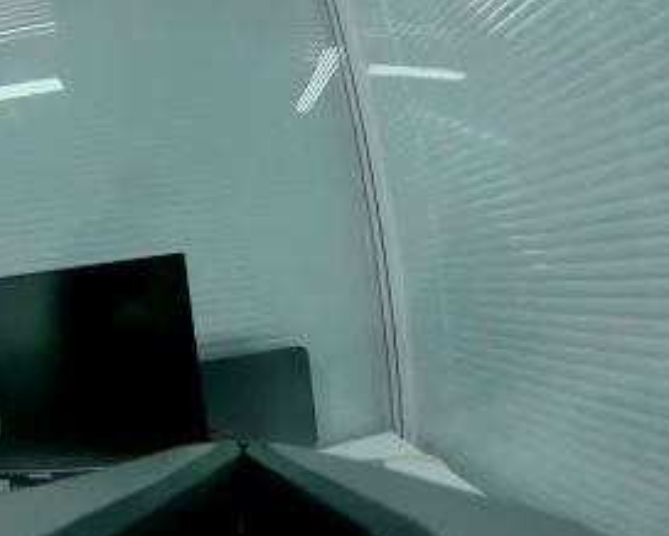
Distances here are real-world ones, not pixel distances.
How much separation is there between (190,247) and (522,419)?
706mm

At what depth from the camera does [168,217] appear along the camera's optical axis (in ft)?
2.45

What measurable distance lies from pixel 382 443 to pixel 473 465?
219 millimetres

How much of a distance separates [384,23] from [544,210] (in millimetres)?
544

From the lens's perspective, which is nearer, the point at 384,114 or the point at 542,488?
the point at 542,488

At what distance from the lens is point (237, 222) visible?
0.80 m

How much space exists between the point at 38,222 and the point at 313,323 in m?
0.67

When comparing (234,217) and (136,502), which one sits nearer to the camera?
(136,502)

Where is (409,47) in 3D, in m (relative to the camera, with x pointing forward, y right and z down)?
(0.702, 0.166, -0.437)

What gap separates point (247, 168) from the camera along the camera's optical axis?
818 mm

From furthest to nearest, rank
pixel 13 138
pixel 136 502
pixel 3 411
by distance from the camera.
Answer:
pixel 13 138 → pixel 3 411 → pixel 136 502

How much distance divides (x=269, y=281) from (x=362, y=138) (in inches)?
16.63

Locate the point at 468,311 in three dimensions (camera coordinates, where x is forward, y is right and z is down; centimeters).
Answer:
(68.4, 24.4, 7.7)

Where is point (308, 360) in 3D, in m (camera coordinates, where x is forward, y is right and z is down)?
(0.796, -0.052, 0.200)

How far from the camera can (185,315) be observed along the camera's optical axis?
57.5 centimetres

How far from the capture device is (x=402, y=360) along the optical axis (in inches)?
34.93

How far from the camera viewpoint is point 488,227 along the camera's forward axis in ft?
2.02

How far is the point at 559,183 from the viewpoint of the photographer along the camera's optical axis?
1.578ft

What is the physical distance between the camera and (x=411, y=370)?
872mm

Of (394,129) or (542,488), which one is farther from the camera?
(394,129)

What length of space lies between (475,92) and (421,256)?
340 mm

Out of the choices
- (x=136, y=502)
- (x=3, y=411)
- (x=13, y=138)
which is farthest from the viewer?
(x=13, y=138)

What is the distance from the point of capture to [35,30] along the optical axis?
639 mm
